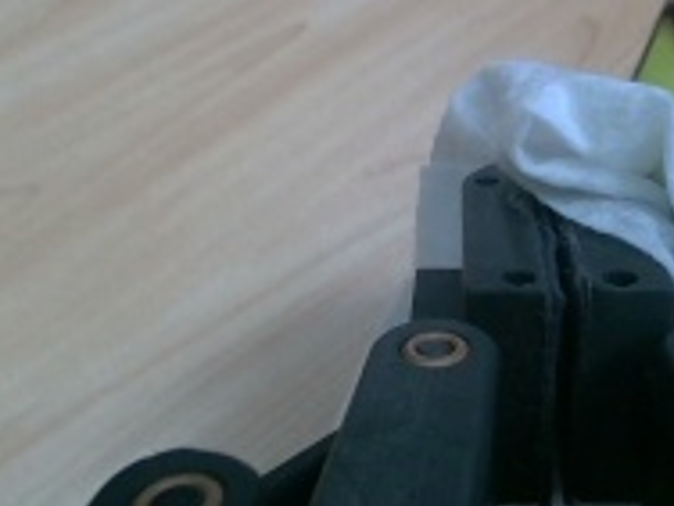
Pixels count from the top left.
- Who is nearer to the camera, the white wipe near (618, 152) or the spot at (263, 367)?
- The white wipe near (618, 152).
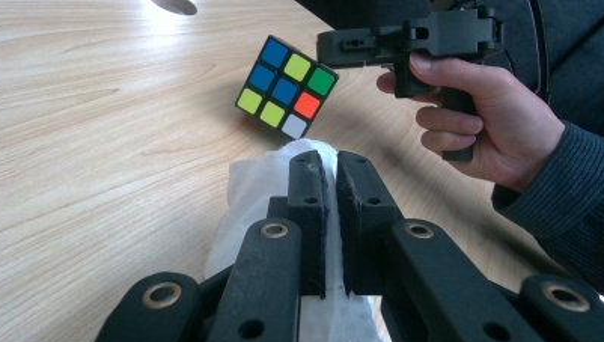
- Who is nearer to the camera, the wipe near (252, 184) or the spot at (383, 155)?
- The wipe near (252, 184).
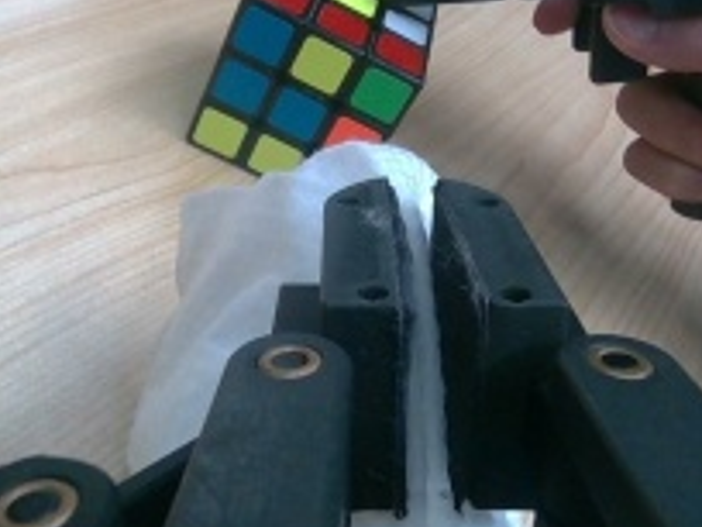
- Who is nearer to the camera, the crumpled white wipe near (232, 256) or the spot at (8, 256)?
- The crumpled white wipe near (232, 256).
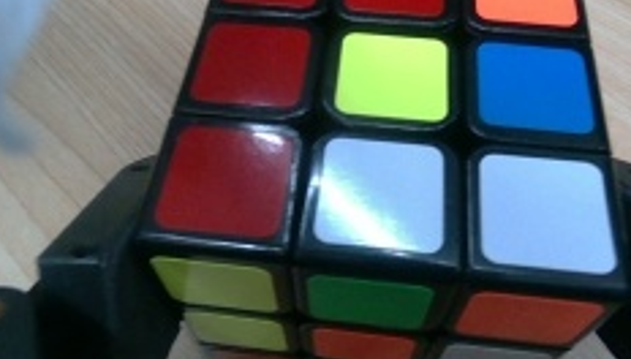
- Who is nearer to the camera, the spot at (237, 267) or the spot at (82, 172)?
- The spot at (237, 267).
